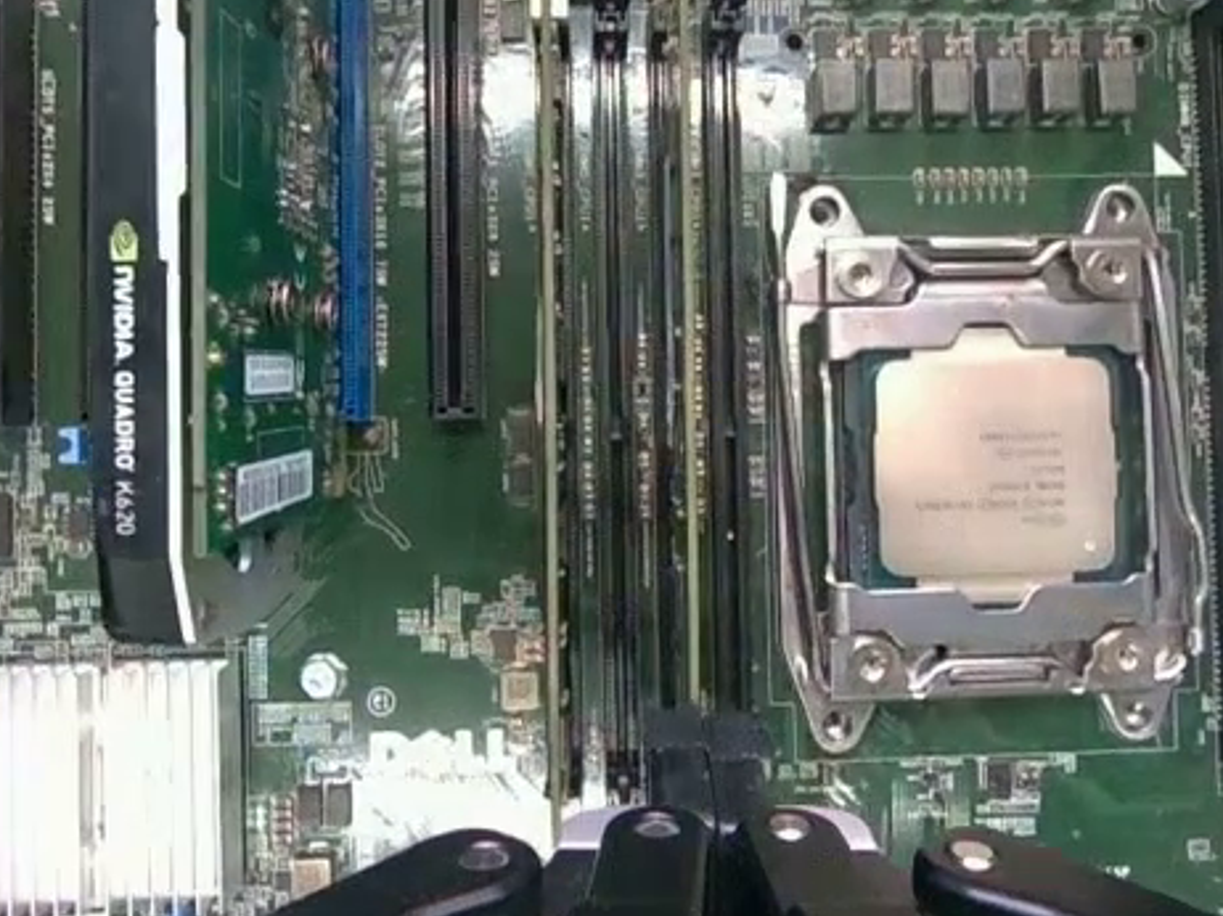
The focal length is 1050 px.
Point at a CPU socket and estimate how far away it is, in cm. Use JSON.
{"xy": [988, 469], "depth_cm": 18.7}
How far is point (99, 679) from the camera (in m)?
0.18
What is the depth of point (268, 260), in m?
0.14
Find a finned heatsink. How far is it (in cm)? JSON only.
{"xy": [83, 761], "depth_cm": 17.7}
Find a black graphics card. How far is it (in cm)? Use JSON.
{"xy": [136, 234], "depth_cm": 12.2}
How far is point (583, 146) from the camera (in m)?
0.19
